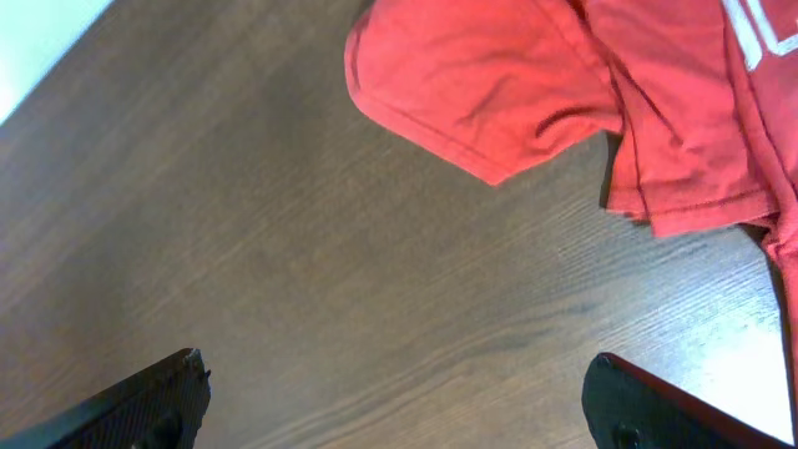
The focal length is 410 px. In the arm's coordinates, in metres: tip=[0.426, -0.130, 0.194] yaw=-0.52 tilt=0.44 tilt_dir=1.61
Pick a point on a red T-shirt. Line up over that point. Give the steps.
Red T-shirt: at (494, 79)
Where the gripper would land: (465, 256)
Error right in the picture ≈ 0.019 m
Error up in the picture ≈ 0.122 m
Picture right, in the arm's axes = (cos(yaw), sin(yaw)) = (cos(-0.52), sin(-0.52)) = (0.868, -0.497)
Picture up, in the arm's axes = (-sin(yaw), cos(yaw)) = (0.497, 0.868)
Move = error right × picture right + error up × picture up = 0.019 × (0.868, -0.497) + 0.122 × (0.497, 0.868) = (0.077, 0.096) m
Target = tip + move = (0.426, -0.130) + (0.077, 0.096) = (0.503, -0.034) m
Distance to move = √(0.077² + 0.096²) = 0.123 m
Lined up to begin with (within 0.02 m)? 0.123 ≥ 0.02, so no
